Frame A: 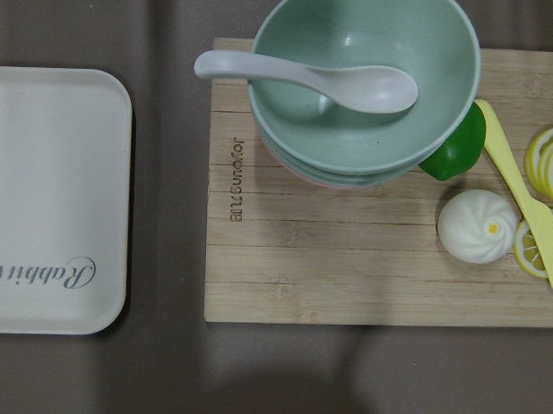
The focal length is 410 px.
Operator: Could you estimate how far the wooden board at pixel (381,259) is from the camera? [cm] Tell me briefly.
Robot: Maybe 35.3 cm.
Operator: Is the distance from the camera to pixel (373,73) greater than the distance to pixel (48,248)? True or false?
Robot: false
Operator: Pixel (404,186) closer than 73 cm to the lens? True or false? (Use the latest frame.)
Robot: true
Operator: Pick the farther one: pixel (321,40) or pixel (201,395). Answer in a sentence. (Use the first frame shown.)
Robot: The farther one is pixel (201,395).
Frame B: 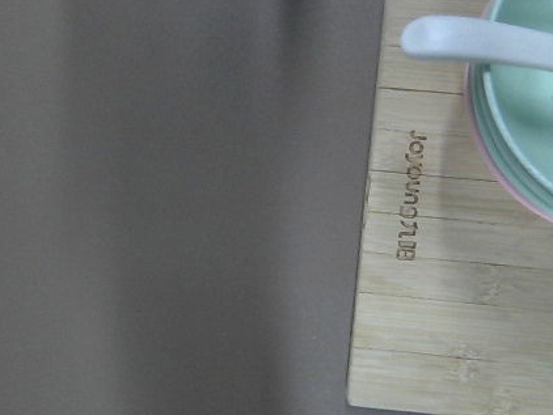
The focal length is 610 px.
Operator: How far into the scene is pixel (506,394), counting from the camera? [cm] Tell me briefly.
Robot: Looks like 32.9 cm.
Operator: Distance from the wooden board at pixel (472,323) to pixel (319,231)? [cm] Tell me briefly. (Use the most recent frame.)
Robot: 9.8 cm
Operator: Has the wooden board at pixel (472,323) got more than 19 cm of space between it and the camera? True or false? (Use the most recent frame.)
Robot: true
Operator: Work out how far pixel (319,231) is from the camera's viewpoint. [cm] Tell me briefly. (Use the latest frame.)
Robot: Looks like 34.8 cm.
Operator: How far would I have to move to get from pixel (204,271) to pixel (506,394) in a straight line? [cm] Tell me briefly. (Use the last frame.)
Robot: ~18.2 cm
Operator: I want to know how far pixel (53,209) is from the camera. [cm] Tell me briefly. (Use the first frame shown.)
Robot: 35.7 cm.
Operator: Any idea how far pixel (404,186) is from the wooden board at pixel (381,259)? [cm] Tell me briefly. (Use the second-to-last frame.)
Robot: 6.5 cm or so.
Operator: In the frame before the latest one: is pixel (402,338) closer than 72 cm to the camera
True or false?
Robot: true
